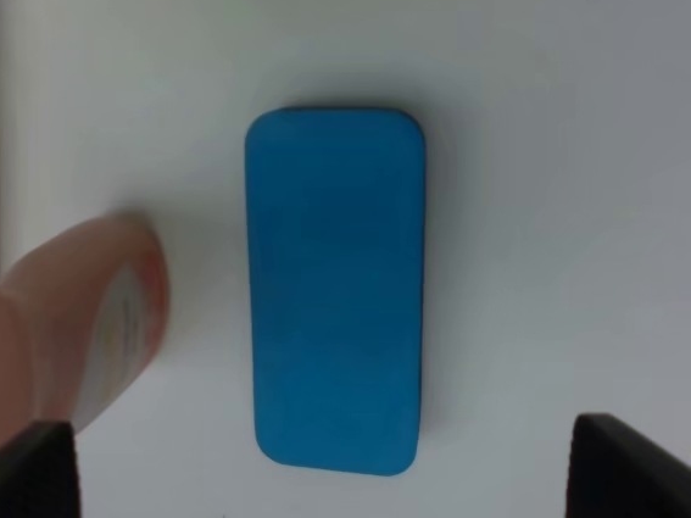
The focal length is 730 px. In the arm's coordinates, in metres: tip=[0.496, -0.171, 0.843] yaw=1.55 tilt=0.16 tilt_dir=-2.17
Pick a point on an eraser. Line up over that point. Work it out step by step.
Eraser: at (335, 285)
Going straight down, the gripper lands at: (360, 277)
Gap right in the picture ~ -0.007 m
Gap up in the picture ~ -0.003 m
Picture right, in the arm's axes = (cos(yaw), sin(yaw)) = (cos(1.55), sin(1.55)) = (0.021, 1.000)
Picture up, in the arm's axes = (-sin(yaw), cos(yaw)) = (-1.000, 0.021)
Move = gap right * picture right + gap up * picture up = -0.007 * (0.021, 1.000) + (-0.003) * (-1.000, 0.021) = (0.003, -0.007) m
Goal = tip + move = (0.496, -0.171) + (0.003, -0.007) = (0.499, -0.178) m
Distance to move = sqrt(0.003**2 + (-0.007)**2) = 0.008 m
Lined up to begin with (within 0.02 m)? 0.008 < 0.02, so yes
